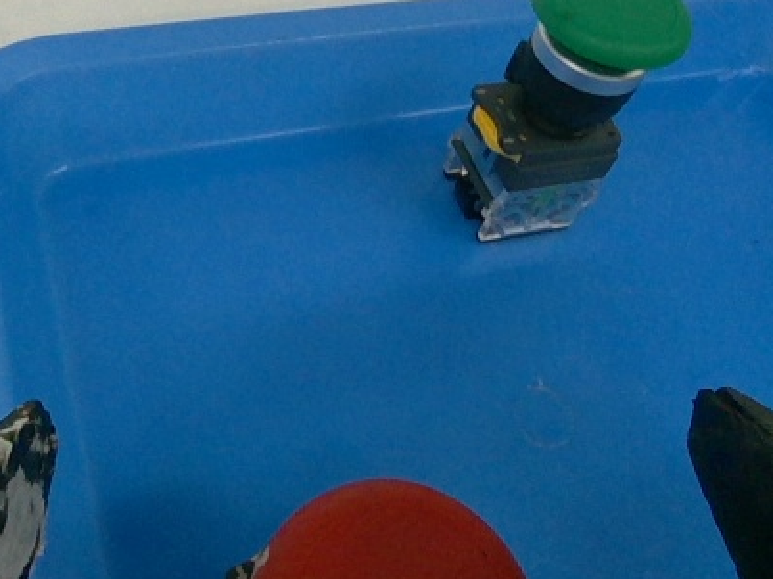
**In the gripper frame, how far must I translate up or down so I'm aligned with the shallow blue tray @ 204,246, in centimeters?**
3.7 cm down

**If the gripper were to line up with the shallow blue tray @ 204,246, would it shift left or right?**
left

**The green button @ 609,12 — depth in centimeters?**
17.6 cm

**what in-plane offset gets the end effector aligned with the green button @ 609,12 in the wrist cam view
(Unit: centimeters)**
6.1 cm right; 2.8 cm up

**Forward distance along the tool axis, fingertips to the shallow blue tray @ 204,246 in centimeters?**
11.0 cm

